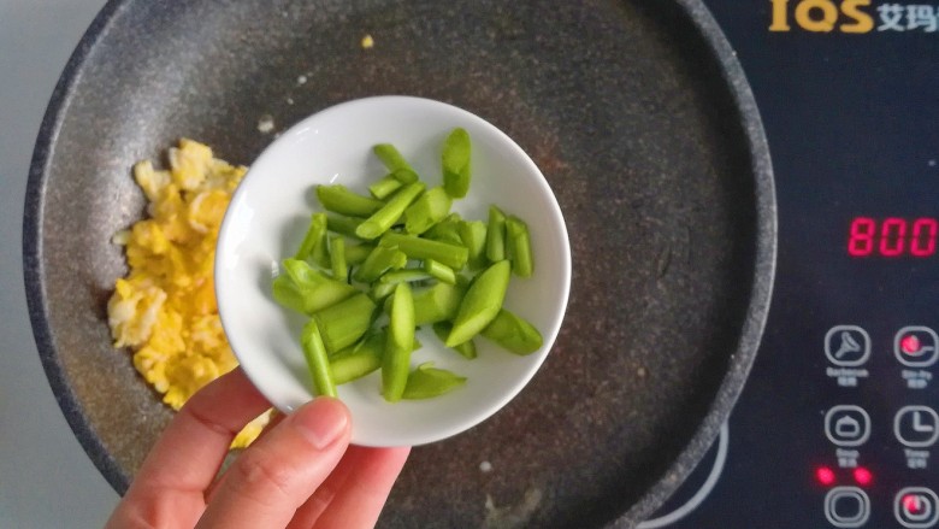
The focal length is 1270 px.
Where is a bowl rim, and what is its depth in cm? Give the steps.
Position in the image: (299, 137)
Opposite edges: (234, 193), (564, 316)
Apparent size = sqrt((564 - 234)**2 + (316 - 193)**2) = 352 px
True size ~ 11.8 cm
Depth = focal length * true size / apparent size = 1270 * 11.8 / 352 = 42.6 cm
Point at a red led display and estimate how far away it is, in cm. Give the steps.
Position in the image: (892, 236)
Opposite edges: (848, 237), (935, 236)
Apparent size = sqrt((935 - 848)**2 + (237 - 236)**2) = 87 px
True size ~ 3.2 cm
Depth = focal length * true size / apparent size = 1270 * 3.2 / 87 = 46.7 cm
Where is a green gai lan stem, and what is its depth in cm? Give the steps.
Position in the image: (399, 344)
Opposite edges: (391, 401), (405, 283)
Apparent size = sqrt((405 - 391)**2 + (401 - 283)**2) = 119 px
True size ~ 3.9 cm
Depth = focal length * true size / apparent size = 1270 * 3.9 / 119 = 41.6 cm
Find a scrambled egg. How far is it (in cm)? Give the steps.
Position in the image: (177, 278)
Opposite edges: (175, 409), (179, 141)
Apparent size = sqrt((179 - 175)**2 + (409 - 141)**2) = 268 px
True size ~ 9.8 cm
Depth = focal length * true size / apparent size = 1270 * 9.8 / 268 = 46.4 cm
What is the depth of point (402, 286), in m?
0.422
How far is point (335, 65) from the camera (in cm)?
47.6
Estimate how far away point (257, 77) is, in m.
0.476
